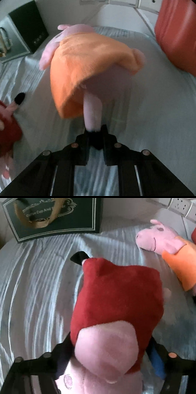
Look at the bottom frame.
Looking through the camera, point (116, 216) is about 28.5 cm away.
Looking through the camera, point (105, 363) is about 6.5 cm away.
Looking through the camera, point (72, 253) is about 21.0 cm away.
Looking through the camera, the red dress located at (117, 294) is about 8.7 cm away.
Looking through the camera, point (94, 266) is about 9.8 cm away.
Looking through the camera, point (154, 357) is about 7.2 cm away.
